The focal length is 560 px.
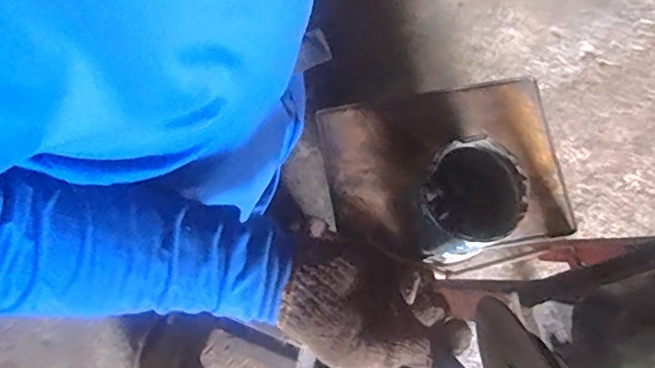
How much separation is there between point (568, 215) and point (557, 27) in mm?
669

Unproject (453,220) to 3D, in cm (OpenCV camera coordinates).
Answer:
(23.0, 6.6, 102.6)

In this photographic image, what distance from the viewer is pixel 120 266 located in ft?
1.325

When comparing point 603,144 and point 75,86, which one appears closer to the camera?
point 75,86

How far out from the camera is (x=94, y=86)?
0.291 metres

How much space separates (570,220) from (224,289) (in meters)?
0.850

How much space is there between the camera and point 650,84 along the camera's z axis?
1.503 metres

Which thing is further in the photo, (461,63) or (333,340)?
(461,63)

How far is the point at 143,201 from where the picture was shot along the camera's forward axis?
1.423 ft

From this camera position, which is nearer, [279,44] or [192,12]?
[192,12]

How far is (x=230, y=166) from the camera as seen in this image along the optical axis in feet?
1.792

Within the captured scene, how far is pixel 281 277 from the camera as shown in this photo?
0.447m

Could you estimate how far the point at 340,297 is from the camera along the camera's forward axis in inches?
17.50

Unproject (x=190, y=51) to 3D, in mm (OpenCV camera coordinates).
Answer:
(-88, -85, 360)

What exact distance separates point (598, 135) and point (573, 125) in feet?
0.228

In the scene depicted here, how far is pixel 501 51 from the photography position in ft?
4.934

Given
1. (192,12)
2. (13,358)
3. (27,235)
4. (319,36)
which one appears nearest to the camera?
(192,12)

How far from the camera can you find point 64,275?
384 millimetres

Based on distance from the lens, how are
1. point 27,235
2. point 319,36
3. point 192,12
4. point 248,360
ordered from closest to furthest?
point 192,12 → point 27,235 → point 319,36 → point 248,360

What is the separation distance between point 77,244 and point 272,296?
0.149 meters

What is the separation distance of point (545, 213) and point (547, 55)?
1.945 ft

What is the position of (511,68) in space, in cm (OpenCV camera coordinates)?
(48.4, -30.4, 148.4)

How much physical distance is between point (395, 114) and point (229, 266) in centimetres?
74.4
